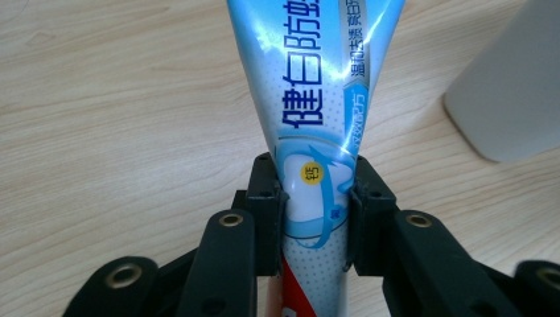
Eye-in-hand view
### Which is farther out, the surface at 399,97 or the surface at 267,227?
The surface at 399,97

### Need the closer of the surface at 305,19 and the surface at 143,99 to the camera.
The surface at 305,19

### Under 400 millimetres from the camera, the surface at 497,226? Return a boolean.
True

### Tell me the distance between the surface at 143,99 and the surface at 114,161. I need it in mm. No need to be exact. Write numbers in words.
Fifty millimetres

